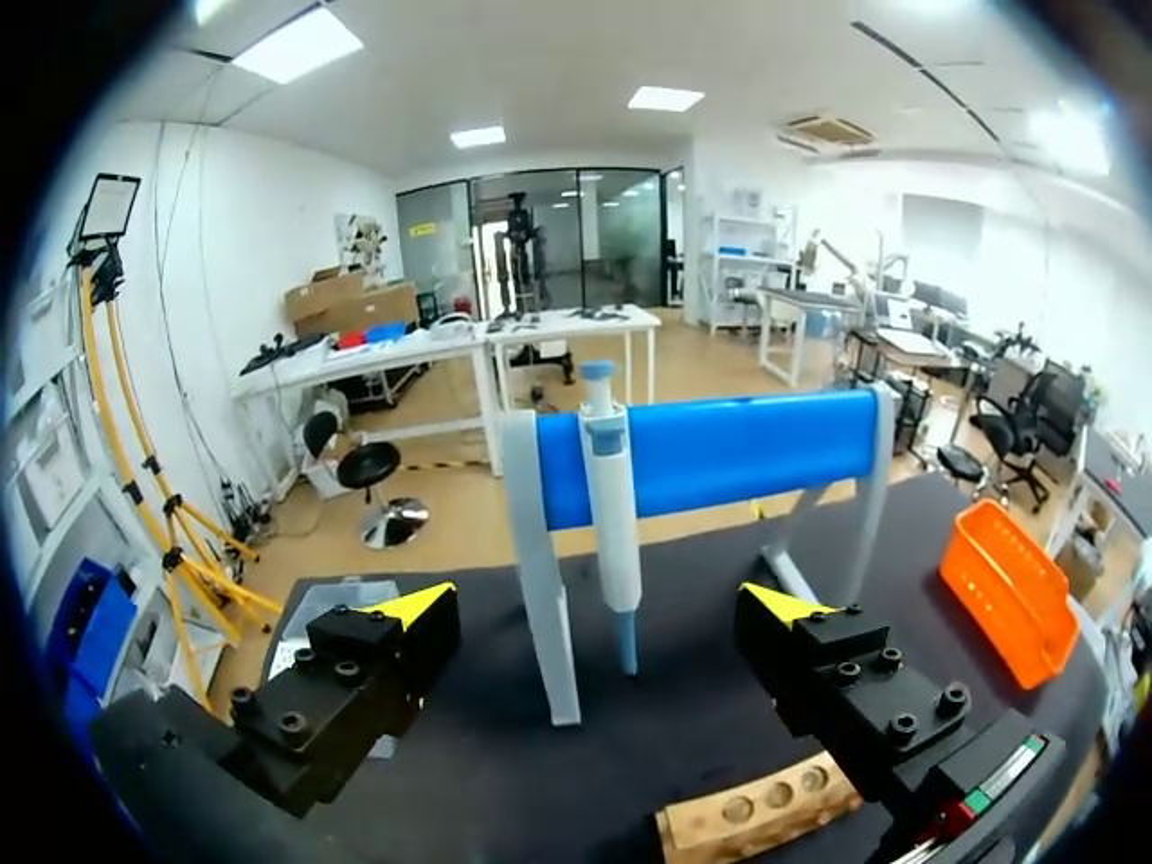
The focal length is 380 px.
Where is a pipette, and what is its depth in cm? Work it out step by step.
Position in the image: (612, 506)
Edges: (593, 519), (636, 515)
Size in pixels = sqrt((636 - 593)**2 + (519 - 515)**2) = 43 px
Actual size ~ 2.3 cm
Depth = focal length * actual size / size in pixels = 380 * 2.3 / 43 = 20.3 cm
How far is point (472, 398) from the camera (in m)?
2.89
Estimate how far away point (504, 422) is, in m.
0.21
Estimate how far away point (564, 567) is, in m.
0.46
